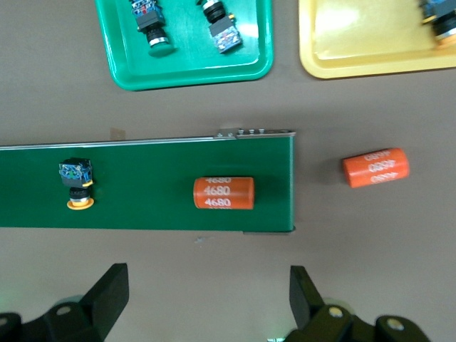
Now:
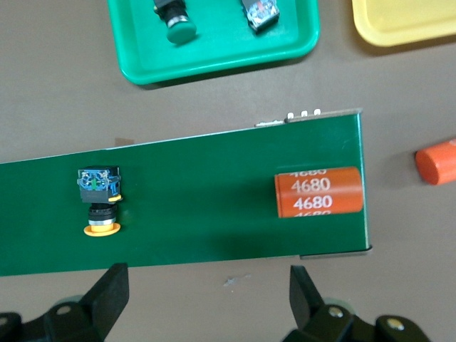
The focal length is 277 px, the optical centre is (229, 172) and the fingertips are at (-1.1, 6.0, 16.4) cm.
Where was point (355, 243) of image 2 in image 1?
[281, 226]
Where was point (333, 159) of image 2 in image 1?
[268, 168]
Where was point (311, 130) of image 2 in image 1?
[254, 145]
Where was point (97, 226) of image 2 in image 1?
[76, 202]
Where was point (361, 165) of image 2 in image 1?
[290, 173]
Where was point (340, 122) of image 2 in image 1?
[277, 141]
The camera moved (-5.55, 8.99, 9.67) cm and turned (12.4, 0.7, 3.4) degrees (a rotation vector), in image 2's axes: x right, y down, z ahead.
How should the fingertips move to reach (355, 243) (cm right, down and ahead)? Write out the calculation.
Match in image 1: (281, 226)
Lens distortion: small
Corrected for the turn = (281, 226) rotated by (-12.4, -0.7, -3.4) degrees = (286, 288)
Disparity in x = 286 - 355 = -69 px
Pixels from centre = 286 - 229 = 57 px
Depth = (focal length * move right - pixels from centre * move ahead) / disparity = (277 * (-5.55) - 57 * 9.67) / (-69) = (-1537.35 - 551.19) / (-69) = -2088.54 / (-69) = 30.3 cm
Right of the camera = (x - centre x) * depth / focal length = (355 - 229) * 30.3 / 277 = 13.8 cm
Down from the camera = (y - centre y) * depth / focal length = (243 - 172) * 30.3 / 277 = 7.8 cm
Offset = (right, down, depth) - fingertips = (13.8, 7.8, 30.3) - (-1.1, 6.0, 16.4) = (14.9, 1.8, 13.9) cm
Would the fingertips close on that exact spot? no
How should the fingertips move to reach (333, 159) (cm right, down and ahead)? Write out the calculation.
Match in image 1: (268, 168)
Lens distortion: small
Corrected for the turn = (268, 168) rotated by (-12.4, -0.7, -3.4) degrees = (267, 226)
Disparity in y = 226 - 159 = 67 px
Pixels from centre = 226 - 172 = 54 px
Depth = (focal length * move down - pixels from centre * move ahead) / disparity = (277 * 8.99 - 54 * 9.67) / 67 = (2490.23 - 522.18) / 67 = 1968.05 / 67 = 29.4 cm
Right of the camera = (x - centre x) * depth / focal length = (333 - 229) * 29.4 / 277 = 11.0 cm
Down from the camera = (y - centre y) * depth / focal length = (159 - 172) * 29.4 / 277 = -1.4 cm
Offset = (right, down, depth) - fingertips = (11.0, -1.4, 29.4) - (-1.1, 6.0, 16.4) = (12.1, -7.4, 13.0) cm
Would the fingertips close on that exact spot? no
